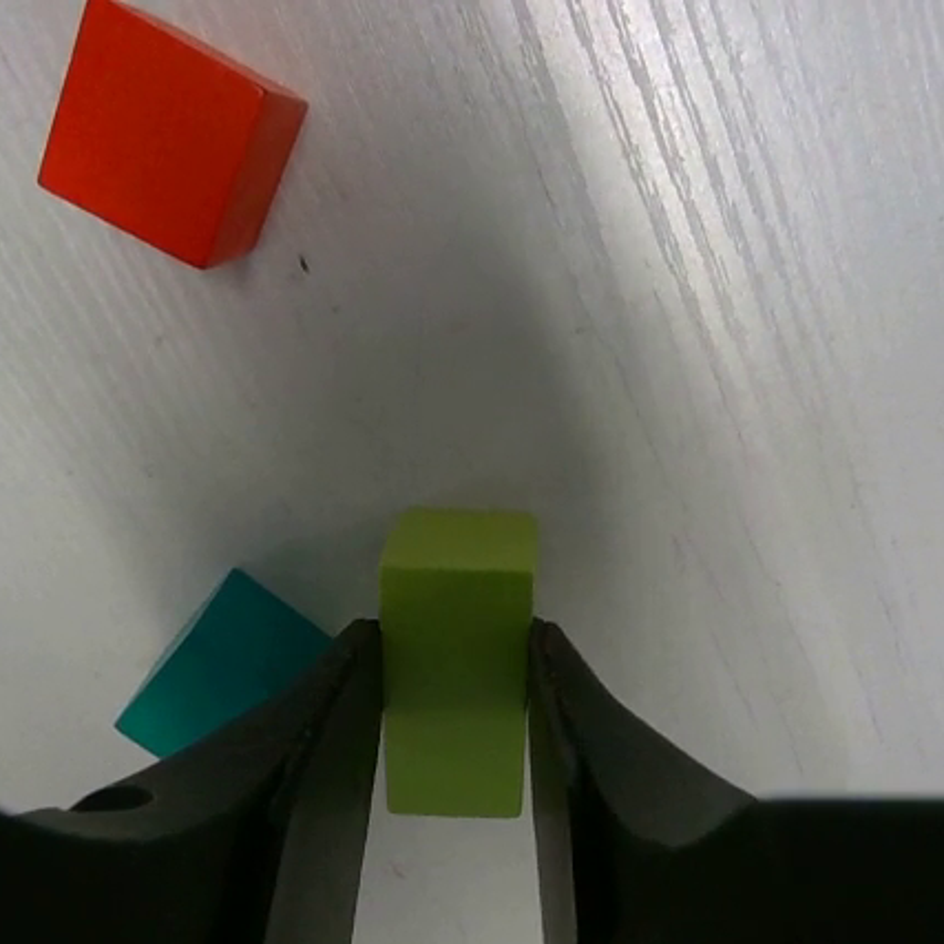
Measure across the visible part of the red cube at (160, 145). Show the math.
Physical size ~ 2.6 cm
Opposite edges: (120, 226), (209, 48)
Apparent size = sqrt((209 - 120)**2 + (226 - 48)**2) = 199 px
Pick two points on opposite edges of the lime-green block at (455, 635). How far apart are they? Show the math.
Physical size ~ 5.5 cm
Opposite edges: (447, 815), (461, 510)
Apparent size = sqrt((461 - 447)**2 + (815 - 510)**2) = 305 px
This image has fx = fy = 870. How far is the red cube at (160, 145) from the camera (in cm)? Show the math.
Depth = focal length * physical size / apparent size = 870 * 2.6 / 199 = 11.4 cm
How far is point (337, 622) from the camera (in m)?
0.168
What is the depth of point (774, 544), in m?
0.159
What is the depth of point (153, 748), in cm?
14.9
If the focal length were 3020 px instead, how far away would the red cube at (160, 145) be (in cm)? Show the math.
Depth = focal length * physical size / apparent size = 3020 * 2.6 / 199 = 39.5 cm
